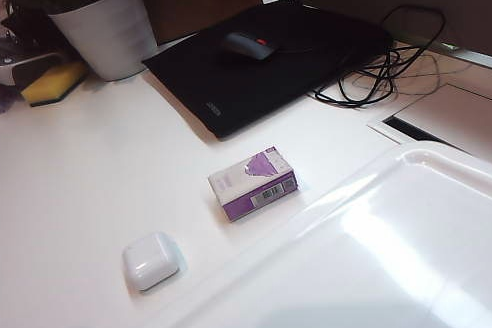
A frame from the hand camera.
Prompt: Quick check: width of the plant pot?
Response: 13.4 cm

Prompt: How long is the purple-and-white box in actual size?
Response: 7.3 cm

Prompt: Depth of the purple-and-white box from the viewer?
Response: 42.5 cm

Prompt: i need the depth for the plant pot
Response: 76.9 cm

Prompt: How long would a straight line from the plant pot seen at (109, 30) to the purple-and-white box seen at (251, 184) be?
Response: 51.7 cm

